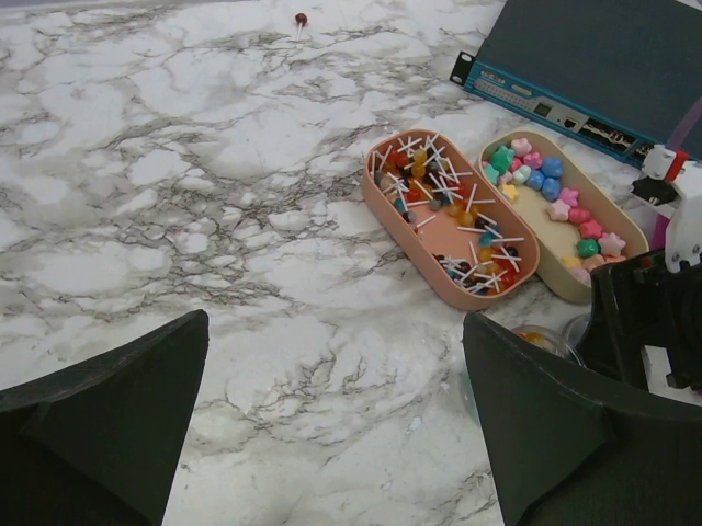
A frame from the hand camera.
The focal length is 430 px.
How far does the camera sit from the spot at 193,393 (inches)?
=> I'd say 5.3 in.
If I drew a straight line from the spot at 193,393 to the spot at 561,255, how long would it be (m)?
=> About 0.408 m, straight-line.
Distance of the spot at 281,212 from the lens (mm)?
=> About 430 mm.
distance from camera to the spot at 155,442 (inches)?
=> Around 4.3 in.
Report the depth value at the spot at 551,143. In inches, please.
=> The camera is 18.0 in from the spot at 551,143.
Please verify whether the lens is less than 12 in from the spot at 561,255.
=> Nope.
